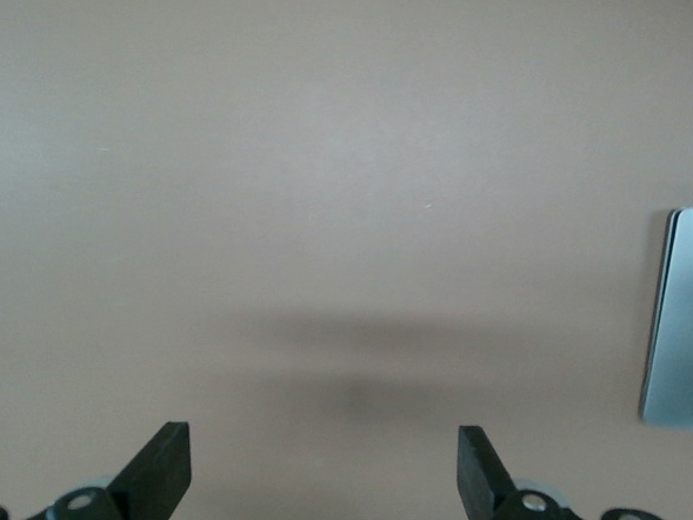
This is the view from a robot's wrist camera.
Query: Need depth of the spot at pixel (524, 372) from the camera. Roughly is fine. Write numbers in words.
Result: Four hundred forty-one millimetres.
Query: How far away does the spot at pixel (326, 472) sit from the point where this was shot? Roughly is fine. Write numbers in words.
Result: Four hundred sixty-two millimetres.
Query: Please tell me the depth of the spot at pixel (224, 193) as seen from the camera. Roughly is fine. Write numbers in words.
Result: Four hundred fifty millimetres.
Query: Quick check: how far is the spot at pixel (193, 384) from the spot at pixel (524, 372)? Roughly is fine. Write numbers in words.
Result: Three hundred thirty-one millimetres.
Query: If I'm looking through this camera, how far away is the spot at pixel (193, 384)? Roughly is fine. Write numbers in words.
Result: Four hundred sixty-five millimetres.
